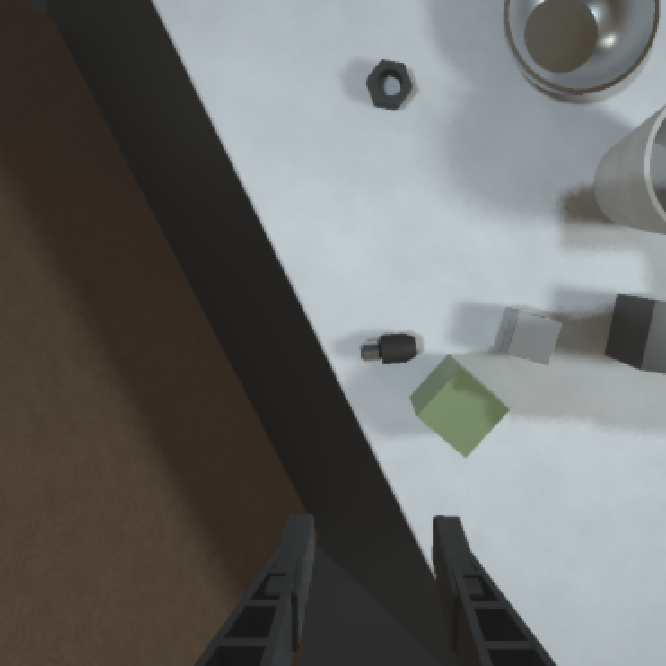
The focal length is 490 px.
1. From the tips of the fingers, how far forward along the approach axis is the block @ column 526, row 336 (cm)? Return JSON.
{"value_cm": 18.6}
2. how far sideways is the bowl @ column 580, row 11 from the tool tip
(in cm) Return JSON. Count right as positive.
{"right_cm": 13.6}
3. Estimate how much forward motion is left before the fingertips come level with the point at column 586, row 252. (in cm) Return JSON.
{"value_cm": 21.7}
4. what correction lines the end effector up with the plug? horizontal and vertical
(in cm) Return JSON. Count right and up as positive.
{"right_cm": 1.3, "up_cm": 1.0}
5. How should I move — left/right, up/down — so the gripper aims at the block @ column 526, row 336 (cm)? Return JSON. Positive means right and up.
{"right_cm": 10.0, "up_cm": 2.0}
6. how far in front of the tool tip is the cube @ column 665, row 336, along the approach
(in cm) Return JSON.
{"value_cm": 17.3}
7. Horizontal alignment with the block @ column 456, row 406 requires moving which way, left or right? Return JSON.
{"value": "right"}
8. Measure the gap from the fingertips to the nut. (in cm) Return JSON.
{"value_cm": 28.0}
